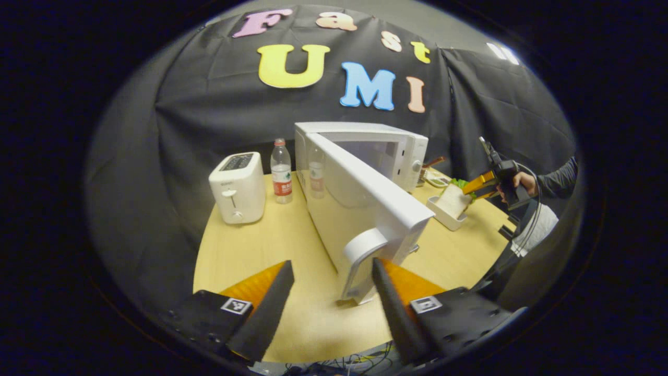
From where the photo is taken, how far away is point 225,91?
468 mm

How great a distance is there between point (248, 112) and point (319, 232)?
61.0 centimetres

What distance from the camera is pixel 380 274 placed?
4.58 inches

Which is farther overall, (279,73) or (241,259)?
(279,73)

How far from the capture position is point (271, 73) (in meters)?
0.519

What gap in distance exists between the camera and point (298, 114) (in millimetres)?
673

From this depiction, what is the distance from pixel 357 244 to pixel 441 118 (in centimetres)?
136.8

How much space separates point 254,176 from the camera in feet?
1.313

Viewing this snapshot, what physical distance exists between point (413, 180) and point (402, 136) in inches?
8.38

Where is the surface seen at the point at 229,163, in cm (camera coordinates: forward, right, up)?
(41.7, -30.6, 9.3)

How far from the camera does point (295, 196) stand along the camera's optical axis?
59.1 centimetres

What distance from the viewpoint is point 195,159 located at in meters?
0.548

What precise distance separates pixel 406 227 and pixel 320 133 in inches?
14.11

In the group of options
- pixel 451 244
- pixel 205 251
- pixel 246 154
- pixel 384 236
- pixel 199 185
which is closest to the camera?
pixel 384 236

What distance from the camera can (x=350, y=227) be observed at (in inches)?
8.84

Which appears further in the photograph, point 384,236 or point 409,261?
point 409,261

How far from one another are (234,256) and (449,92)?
1.700 m

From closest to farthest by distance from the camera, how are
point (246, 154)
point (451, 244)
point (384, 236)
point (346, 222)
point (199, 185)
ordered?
point (384, 236) < point (346, 222) < point (451, 244) < point (246, 154) < point (199, 185)

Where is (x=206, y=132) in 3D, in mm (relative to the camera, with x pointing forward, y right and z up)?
(516, -542, 284)

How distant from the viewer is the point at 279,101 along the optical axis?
0.599 m

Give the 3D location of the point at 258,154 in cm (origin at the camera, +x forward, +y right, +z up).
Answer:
(50.6, -25.0, 13.9)

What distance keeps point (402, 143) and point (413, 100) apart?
2.186 feet

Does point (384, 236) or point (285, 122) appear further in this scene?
point (285, 122)
